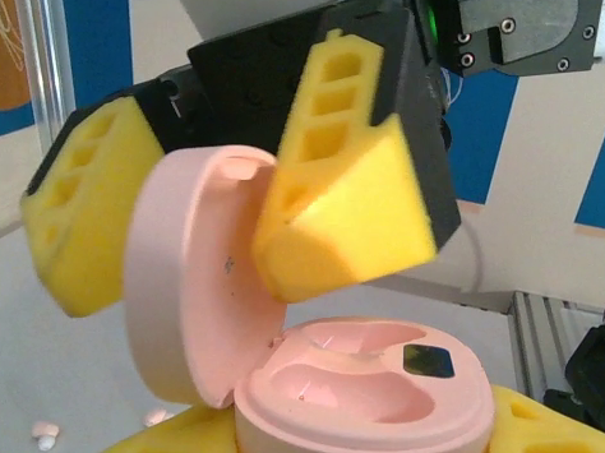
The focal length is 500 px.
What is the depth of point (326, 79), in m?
0.115
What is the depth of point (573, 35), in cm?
21.8
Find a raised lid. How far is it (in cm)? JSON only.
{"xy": [190, 274], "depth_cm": 6.4}
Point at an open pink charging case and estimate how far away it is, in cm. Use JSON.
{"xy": [359, 434], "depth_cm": 6.0}
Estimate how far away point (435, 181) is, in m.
0.116
